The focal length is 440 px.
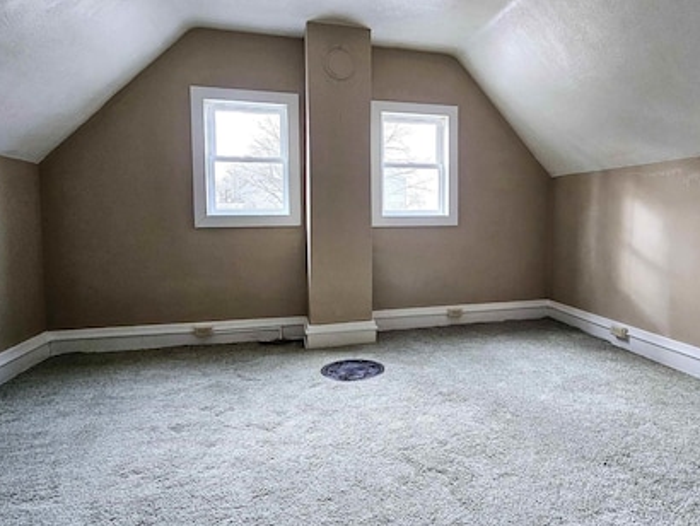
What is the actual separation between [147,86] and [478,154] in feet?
9.63

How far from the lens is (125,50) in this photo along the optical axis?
326 centimetres

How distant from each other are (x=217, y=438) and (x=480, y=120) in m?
3.47

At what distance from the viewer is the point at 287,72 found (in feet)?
12.6

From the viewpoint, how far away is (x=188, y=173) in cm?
385

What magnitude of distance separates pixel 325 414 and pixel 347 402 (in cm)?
18

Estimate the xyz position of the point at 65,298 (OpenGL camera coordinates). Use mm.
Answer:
(-2146, -245, -3849)

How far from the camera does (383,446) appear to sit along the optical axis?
7.02ft

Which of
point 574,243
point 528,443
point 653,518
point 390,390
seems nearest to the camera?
point 653,518

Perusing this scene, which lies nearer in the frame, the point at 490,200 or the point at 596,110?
the point at 596,110

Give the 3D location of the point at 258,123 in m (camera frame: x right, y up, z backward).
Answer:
(-0.76, 1.24, -3.96)

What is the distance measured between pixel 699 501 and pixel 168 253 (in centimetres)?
377

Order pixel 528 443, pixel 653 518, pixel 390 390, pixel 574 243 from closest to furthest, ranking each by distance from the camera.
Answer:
pixel 653 518 → pixel 528 443 → pixel 390 390 → pixel 574 243

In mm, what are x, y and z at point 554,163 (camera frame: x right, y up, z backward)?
(2046, 996, -4038)

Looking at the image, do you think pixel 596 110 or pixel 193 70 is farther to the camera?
pixel 193 70

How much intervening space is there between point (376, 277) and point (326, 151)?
1.28 meters

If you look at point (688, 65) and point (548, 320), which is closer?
point (688, 65)

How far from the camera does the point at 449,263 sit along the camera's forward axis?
14.0ft

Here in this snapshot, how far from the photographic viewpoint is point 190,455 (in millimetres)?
2209

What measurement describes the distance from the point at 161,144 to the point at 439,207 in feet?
8.11

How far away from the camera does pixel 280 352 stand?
368cm

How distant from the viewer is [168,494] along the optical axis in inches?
75.7

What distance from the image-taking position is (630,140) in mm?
2965
